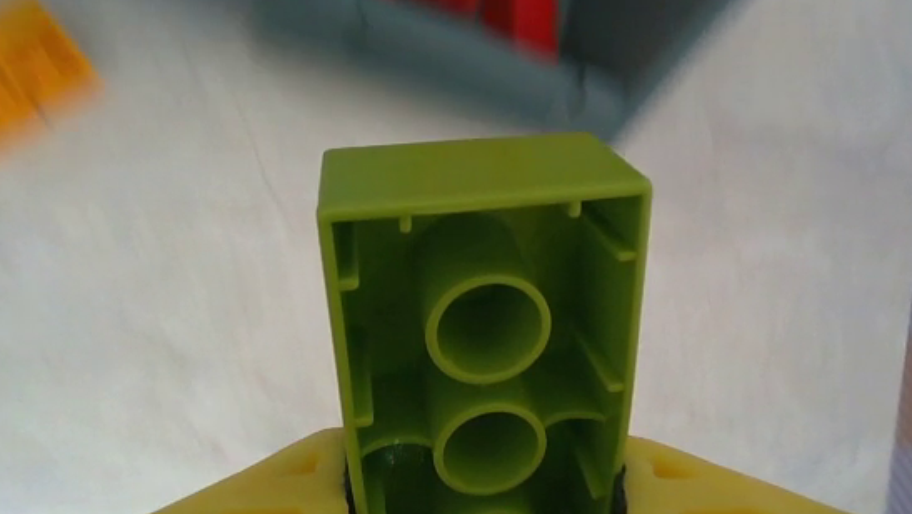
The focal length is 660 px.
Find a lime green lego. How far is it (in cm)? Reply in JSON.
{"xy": [486, 257], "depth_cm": 7.1}
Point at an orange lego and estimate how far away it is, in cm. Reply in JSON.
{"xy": [22, 67], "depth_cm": 20.9}
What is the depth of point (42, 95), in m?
0.217
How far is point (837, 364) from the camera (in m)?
0.425
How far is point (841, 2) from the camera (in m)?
0.425
